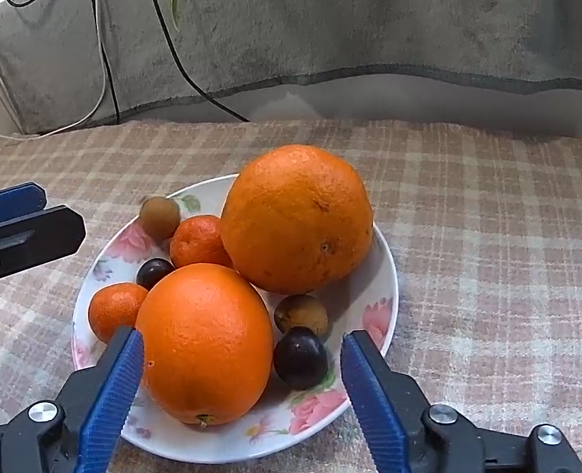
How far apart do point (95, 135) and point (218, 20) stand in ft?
0.659

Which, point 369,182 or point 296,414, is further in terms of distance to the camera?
point 369,182

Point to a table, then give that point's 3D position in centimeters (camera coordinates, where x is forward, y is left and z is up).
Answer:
(524, 248), at (22.3, -15.3, -0.8)

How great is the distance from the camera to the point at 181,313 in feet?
0.496

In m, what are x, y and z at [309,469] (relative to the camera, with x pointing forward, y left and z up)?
(0.160, -0.012, -0.108)

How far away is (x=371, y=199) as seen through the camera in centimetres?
27.2

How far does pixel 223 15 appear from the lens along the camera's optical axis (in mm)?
309

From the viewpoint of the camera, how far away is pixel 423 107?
32.9 centimetres

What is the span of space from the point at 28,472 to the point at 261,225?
12.8cm

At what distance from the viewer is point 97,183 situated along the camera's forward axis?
1.128ft

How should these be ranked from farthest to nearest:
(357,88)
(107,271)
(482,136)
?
1. (357,88)
2. (482,136)
3. (107,271)

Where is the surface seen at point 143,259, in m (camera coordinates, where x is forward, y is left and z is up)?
(0.239, 0.094, -0.015)

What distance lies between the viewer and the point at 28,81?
413 mm

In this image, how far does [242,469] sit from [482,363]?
13.2cm

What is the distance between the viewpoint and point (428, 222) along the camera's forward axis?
251 millimetres

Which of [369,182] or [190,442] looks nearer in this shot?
[190,442]

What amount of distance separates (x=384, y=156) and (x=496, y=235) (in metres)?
0.110

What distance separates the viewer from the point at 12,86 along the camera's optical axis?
0.424 m
